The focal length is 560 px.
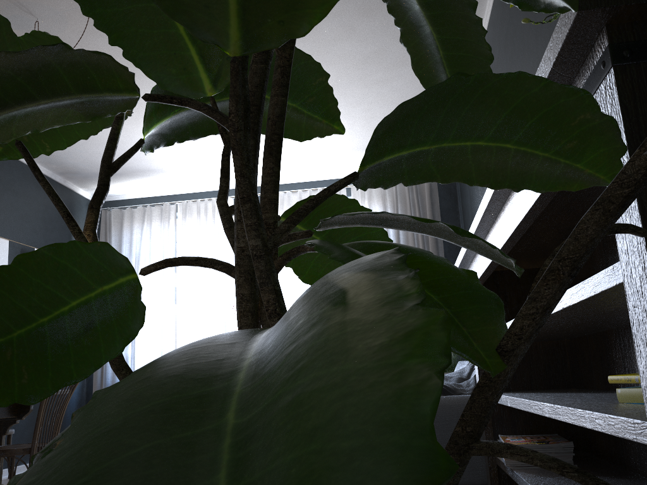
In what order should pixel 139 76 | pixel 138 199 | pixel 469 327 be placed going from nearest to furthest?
pixel 469 327
pixel 139 76
pixel 138 199

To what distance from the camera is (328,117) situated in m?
0.67

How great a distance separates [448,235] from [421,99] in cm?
9

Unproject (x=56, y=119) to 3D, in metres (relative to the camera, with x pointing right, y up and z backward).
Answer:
(-0.19, 0.10, -0.41)

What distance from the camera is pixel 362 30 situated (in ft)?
12.5

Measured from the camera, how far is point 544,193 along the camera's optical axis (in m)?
1.13

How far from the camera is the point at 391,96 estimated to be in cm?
472

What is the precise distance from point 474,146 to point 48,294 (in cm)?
32

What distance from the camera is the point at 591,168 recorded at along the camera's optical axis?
16.5 inches

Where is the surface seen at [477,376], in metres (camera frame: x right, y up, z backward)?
(0.65, -0.52, -2.35)

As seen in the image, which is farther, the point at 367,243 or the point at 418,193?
the point at 418,193

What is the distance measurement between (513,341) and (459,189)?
595 centimetres

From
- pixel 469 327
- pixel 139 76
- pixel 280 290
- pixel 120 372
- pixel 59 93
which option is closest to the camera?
pixel 469 327

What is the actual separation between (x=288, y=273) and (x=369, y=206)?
1.14m

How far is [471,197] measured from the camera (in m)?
5.14

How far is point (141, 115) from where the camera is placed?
482cm

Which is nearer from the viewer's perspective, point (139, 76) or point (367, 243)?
point (367, 243)

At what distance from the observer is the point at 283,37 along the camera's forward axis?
30 centimetres

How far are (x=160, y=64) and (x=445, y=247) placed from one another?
574 cm

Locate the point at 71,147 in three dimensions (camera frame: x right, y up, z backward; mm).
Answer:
(-2417, 999, -5378)

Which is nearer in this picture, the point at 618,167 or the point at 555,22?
the point at 618,167

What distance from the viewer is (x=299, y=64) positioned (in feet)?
2.04

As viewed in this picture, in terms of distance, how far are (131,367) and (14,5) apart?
3.85 meters
